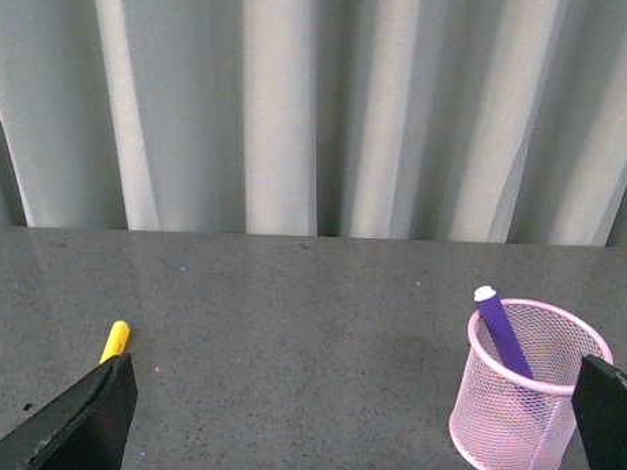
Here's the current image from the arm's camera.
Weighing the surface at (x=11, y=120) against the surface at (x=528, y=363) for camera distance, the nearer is the surface at (x=528, y=363).
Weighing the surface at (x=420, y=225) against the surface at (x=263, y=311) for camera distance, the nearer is the surface at (x=263, y=311).
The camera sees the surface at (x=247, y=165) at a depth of 640mm.
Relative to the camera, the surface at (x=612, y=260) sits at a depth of 656mm.
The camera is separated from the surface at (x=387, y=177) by 632mm.
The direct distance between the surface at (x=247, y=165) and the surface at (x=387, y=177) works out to 163mm.
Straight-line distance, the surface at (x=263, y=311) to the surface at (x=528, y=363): 251mm.
